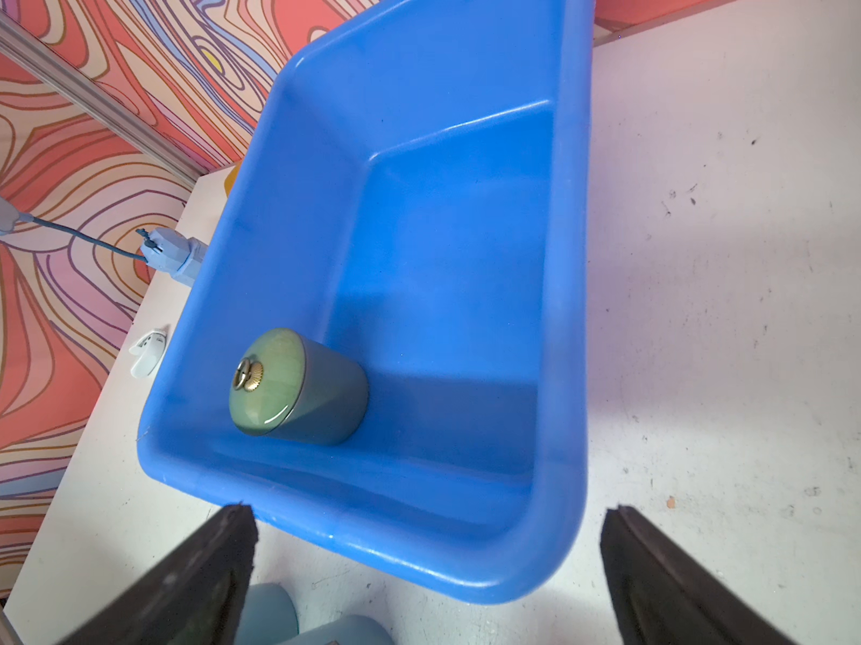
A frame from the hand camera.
(1) Want the pale green tea canister closer to the image centre? Push it from which side, right or left?
Solution: Left.
(2) With the picture turned half a revolution, where would the gripper lie relative to the pale green tea canister, right or left?
Solution: Left.
